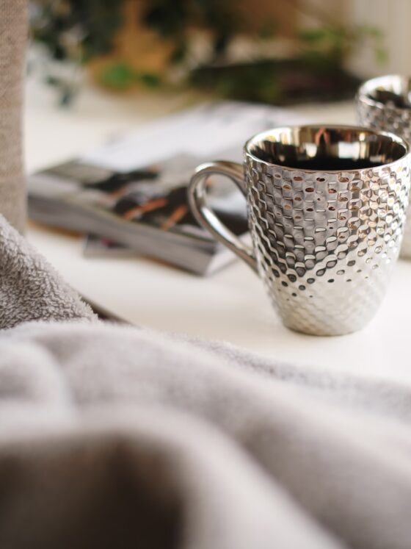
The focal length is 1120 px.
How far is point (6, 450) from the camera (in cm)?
41.4
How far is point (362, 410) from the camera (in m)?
0.466
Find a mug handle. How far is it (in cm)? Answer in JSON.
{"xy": [209, 214], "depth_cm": 64.4}
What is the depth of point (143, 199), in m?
0.743
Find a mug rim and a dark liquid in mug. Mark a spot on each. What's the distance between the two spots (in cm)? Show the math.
Mug rim: at (326, 126), depth ≈ 62.4 cm
Dark liquid in mug: at (326, 164), depth ≈ 62.3 cm
Offset in the image plane ≈ 2.1 cm
Depth offset = 62.4 − 62.3 = 0.1 cm
Distance = √(offset in the image plane² + depth offset²) = √(2.1² + 0.1²) = 2.1 cm
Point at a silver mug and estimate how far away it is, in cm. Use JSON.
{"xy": [318, 220], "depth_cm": 56.2}
